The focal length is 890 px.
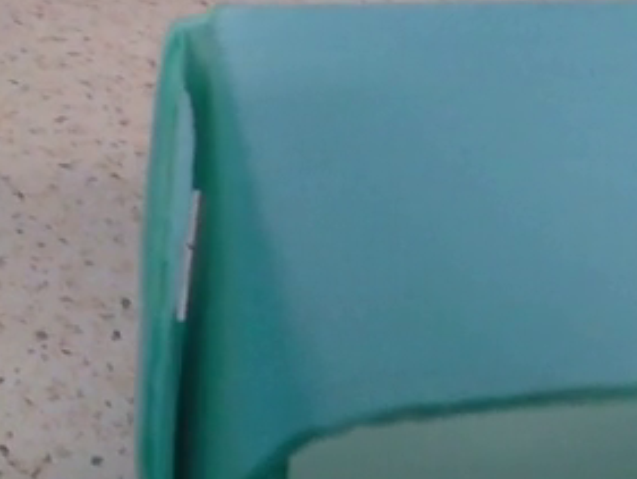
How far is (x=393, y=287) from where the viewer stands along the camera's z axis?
63 mm

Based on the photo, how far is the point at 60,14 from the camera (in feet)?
1.188

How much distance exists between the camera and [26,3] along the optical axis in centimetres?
36.6

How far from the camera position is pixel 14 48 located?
0.345 m

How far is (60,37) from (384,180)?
31.1 centimetres

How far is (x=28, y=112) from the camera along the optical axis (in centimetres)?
31.8

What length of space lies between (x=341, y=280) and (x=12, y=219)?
0.243m

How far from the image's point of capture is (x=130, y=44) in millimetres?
350

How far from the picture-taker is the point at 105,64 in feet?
1.118

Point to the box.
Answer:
(533, 209)

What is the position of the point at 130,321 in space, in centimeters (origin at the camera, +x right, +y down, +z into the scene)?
(-5.6, 2.4, 25.8)

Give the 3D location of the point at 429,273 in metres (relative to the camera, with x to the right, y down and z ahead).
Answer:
(0.008, 0.002, 0.065)

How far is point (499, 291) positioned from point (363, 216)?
1.1 cm

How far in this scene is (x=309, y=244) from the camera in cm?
6.5
